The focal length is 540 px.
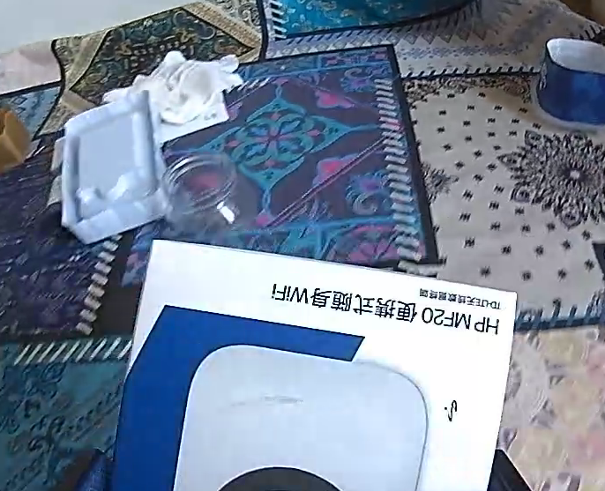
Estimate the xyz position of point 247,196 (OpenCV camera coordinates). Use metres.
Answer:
(-0.037, -0.033, 0.362)

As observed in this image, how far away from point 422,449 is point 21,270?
13.72 inches

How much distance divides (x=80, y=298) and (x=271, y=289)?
259 millimetres

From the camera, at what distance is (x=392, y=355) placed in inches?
3.93

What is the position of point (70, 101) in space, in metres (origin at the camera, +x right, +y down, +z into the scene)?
(-0.242, -0.159, 0.528)

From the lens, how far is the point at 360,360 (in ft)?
0.33

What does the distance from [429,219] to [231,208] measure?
0.416 feet

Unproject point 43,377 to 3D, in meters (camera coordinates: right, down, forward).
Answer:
(-0.153, 0.075, 0.288)

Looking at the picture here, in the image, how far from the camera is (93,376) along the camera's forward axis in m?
0.28

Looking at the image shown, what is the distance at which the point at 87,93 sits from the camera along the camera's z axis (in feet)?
1.74

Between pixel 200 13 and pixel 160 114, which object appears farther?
pixel 200 13

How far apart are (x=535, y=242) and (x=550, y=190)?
0.160ft

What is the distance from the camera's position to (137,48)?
0.53 metres

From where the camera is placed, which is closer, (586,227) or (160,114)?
(586,227)

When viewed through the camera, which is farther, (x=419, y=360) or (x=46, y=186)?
(x=46, y=186)

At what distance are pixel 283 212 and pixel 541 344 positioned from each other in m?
0.17

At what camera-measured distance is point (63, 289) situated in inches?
13.16

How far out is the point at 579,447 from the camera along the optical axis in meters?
0.21

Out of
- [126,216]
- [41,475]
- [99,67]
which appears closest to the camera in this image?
[41,475]

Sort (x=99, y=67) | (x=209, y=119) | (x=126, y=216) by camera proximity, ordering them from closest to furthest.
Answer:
(x=126, y=216)
(x=209, y=119)
(x=99, y=67)

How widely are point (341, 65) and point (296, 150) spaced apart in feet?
0.41

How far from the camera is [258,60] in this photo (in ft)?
1.63

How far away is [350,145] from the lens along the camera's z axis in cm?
37.9
